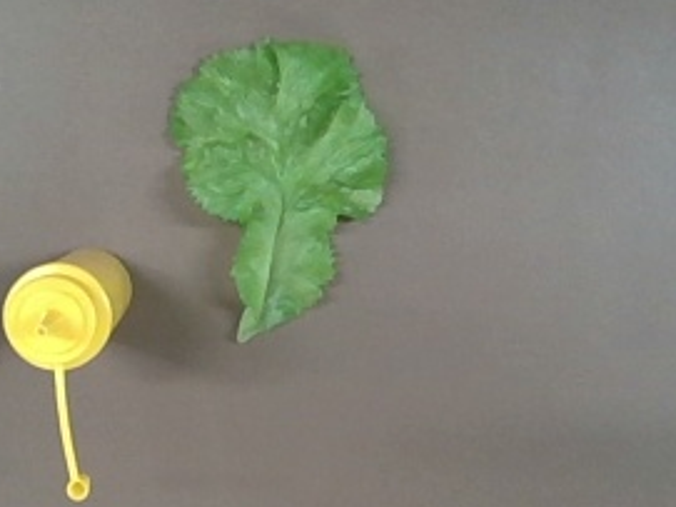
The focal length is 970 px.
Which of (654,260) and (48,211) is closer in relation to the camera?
(48,211)

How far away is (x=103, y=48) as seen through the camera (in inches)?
21.27

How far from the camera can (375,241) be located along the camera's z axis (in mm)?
566

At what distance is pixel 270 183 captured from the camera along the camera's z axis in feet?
1.770

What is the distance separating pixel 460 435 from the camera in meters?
0.578

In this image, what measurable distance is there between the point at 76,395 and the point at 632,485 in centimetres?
33.7

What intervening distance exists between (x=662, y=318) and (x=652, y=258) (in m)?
0.036

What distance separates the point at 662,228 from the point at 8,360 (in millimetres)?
389

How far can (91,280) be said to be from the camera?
0.416m

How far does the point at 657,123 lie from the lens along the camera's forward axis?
1.901 ft

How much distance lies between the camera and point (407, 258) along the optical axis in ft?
1.865

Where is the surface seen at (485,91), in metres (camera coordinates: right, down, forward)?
(0.082, -0.092, 0.567)

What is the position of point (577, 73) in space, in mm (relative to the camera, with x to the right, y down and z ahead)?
(135, -102, 572)

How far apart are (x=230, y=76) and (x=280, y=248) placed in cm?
10.0

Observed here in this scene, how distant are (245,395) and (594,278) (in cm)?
21.6

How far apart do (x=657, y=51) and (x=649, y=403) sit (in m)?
0.205

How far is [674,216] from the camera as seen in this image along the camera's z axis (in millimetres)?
584

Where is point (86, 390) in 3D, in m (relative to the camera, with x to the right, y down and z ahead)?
(-0.148, 0.081, 0.551)

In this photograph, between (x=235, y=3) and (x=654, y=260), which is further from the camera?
(x=654, y=260)

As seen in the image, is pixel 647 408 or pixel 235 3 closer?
pixel 235 3

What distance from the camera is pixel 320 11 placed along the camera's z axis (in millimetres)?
554
